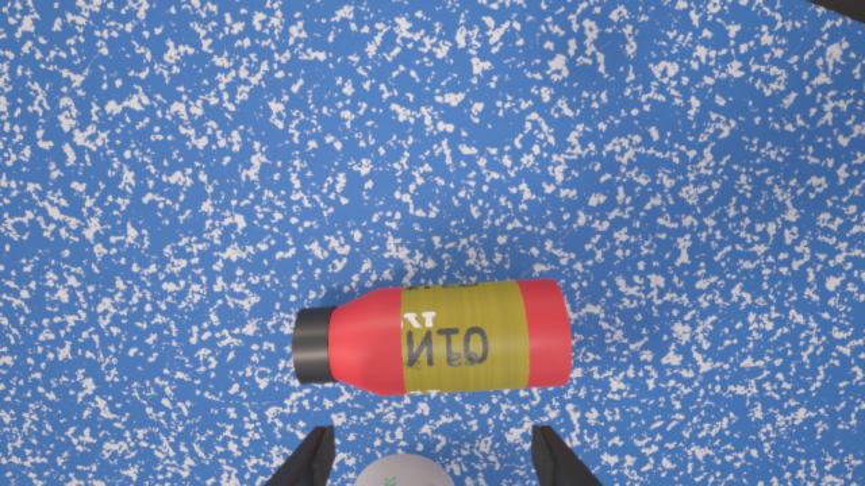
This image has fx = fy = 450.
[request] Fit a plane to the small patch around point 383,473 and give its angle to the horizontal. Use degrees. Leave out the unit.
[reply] 89
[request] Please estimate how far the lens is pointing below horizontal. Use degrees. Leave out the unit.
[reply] 79
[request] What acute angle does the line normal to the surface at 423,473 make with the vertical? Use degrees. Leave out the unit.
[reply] 90
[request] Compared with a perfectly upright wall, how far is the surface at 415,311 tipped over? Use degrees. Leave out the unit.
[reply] 38
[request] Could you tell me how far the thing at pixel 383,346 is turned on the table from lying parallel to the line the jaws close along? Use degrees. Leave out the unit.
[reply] 3
